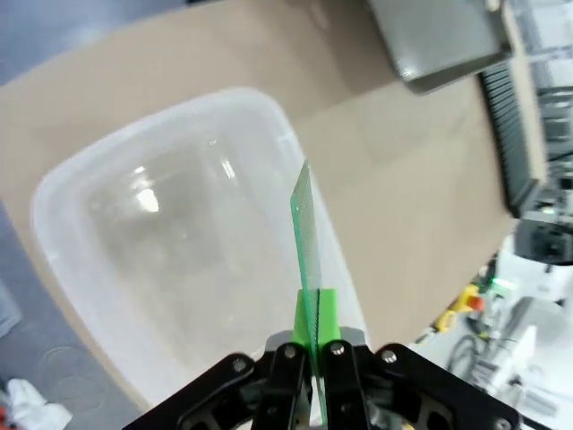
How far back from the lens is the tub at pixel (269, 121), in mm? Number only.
250
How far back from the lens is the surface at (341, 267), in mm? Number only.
295
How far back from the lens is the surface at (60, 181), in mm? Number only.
179
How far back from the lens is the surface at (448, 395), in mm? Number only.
75
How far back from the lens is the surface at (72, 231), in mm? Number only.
267
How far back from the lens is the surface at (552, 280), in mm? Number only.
718
